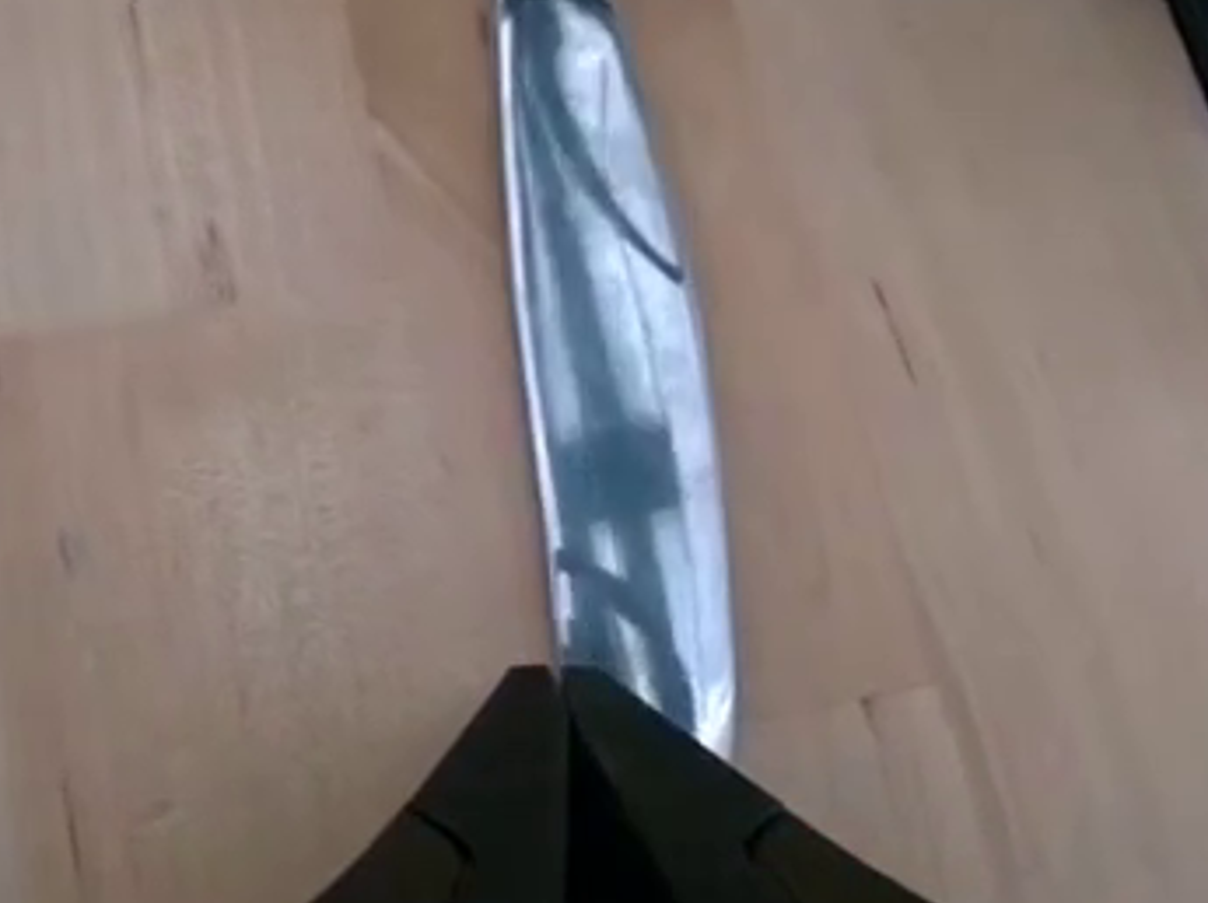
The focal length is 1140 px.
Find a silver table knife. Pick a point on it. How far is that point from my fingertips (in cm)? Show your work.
Where the fingertips would meet: pixel (562, 729), depth ≈ 11.0 cm
Silver table knife: pixel (600, 274), depth ≈ 12.0 cm
Forward = object depth − fingertip depth = 12.0 − 11.0 = 1.0 cm
Right of the fingertips ≈ 0.5 cm
Down from the fingertips ≈ -4.6 cm
Distance = √(forward² + right² + down²) = √(1.0² + 0.5² + (-4.6)²) = 4.7 cm
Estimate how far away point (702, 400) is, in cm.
11.8
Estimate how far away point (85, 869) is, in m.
0.10
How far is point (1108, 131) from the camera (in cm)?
13.4
